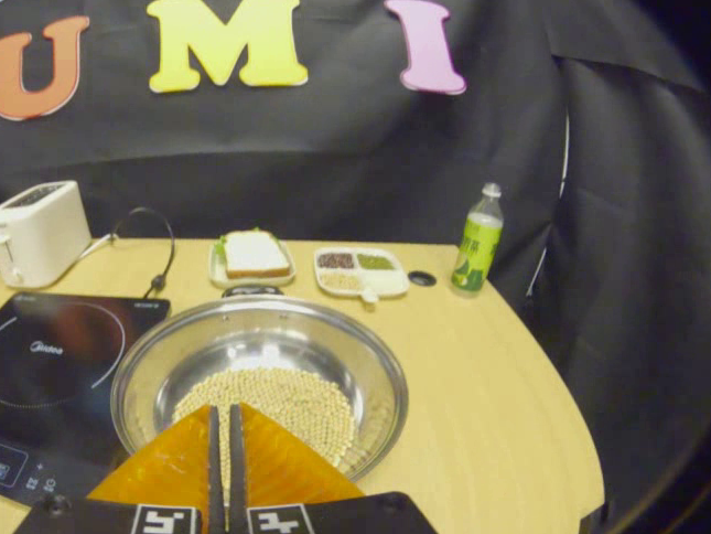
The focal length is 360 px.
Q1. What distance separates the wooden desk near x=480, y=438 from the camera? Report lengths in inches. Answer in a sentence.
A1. The depth of the wooden desk near x=480, y=438 is 13.8 in.

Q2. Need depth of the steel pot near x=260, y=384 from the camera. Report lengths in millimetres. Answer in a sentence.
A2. Relative to the camera, the steel pot near x=260, y=384 sits at a depth of 360 mm.

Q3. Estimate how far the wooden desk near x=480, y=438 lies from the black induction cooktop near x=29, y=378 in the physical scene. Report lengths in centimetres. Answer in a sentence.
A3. From the black induction cooktop near x=29, y=378 to the wooden desk near x=480, y=438 it is 50.5 cm.

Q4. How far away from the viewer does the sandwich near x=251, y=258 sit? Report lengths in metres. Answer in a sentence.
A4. The camera is separated from the sandwich near x=251, y=258 by 0.591 m.

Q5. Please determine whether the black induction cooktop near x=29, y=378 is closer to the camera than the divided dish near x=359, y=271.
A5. Yep

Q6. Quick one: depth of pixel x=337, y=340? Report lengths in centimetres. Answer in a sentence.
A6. Pixel x=337, y=340 has a depth from the camera of 39.0 cm.

